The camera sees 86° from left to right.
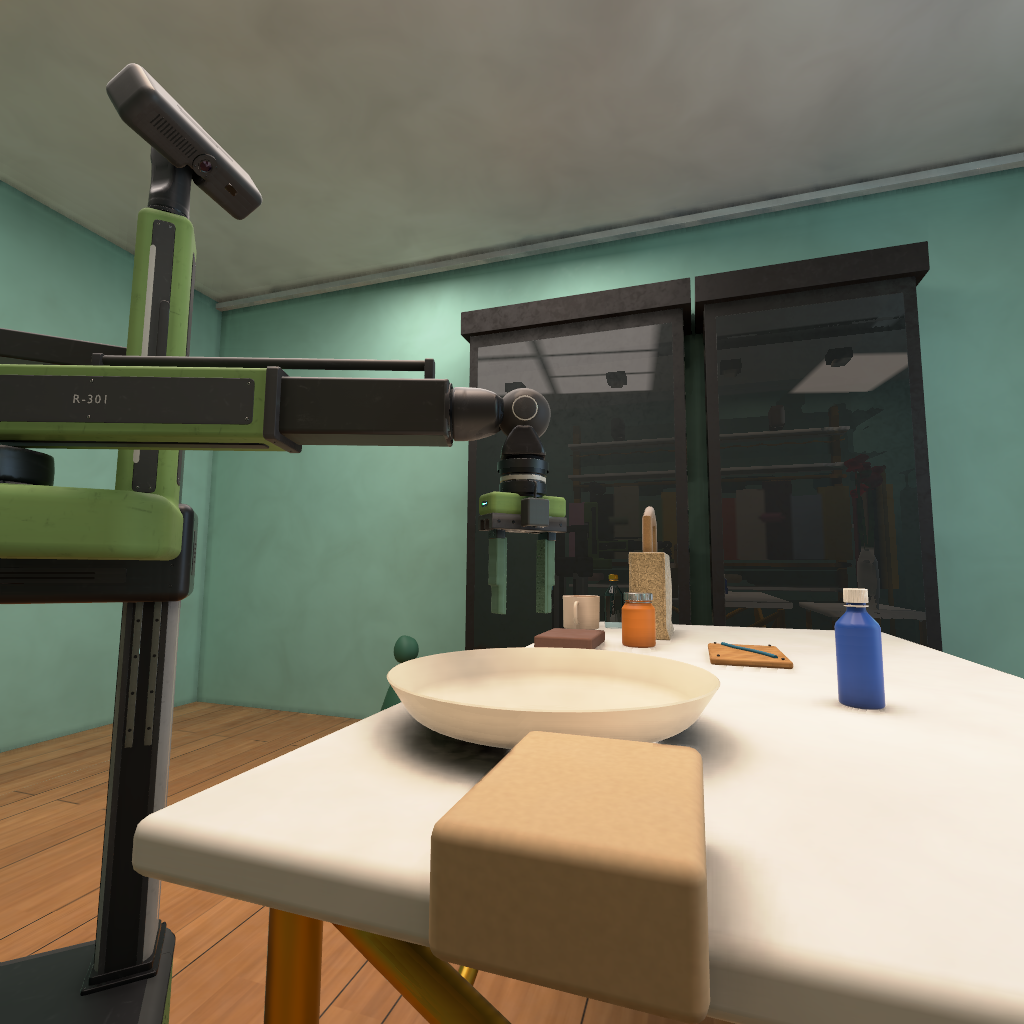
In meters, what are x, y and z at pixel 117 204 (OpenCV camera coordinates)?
(-2.155, -1.680, 2.995)

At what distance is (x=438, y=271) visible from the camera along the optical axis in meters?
3.534

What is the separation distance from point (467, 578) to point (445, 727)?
2430mm

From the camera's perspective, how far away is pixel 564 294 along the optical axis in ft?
10.705

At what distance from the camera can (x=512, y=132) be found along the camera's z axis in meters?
2.481

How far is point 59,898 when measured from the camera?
60.94 inches

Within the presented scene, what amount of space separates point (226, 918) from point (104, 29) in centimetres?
300.8

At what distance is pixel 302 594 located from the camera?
3.636m

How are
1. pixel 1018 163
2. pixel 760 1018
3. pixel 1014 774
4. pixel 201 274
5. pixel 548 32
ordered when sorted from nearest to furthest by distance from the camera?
pixel 760 1018
pixel 1014 774
pixel 548 32
pixel 1018 163
pixel 201 274

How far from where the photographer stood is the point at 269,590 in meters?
3.724

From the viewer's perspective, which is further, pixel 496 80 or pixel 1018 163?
pixel 1018 163

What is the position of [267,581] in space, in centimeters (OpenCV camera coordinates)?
(-166.7, 47.4, 373.7)

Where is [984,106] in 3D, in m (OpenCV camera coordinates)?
(2.002, -1.718, 2.323)

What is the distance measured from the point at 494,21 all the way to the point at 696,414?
1.901m

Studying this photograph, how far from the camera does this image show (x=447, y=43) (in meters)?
2.063

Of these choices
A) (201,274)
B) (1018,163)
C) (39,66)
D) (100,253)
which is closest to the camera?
(39,66)

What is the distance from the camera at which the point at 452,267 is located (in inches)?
137.22

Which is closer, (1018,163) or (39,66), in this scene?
(39,66)

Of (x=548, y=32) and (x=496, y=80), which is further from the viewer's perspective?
(x=496, y=80)

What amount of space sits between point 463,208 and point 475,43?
3.143ft

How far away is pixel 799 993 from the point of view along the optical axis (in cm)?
24.7

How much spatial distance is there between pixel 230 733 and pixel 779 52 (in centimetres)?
410.3

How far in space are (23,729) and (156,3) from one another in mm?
3314
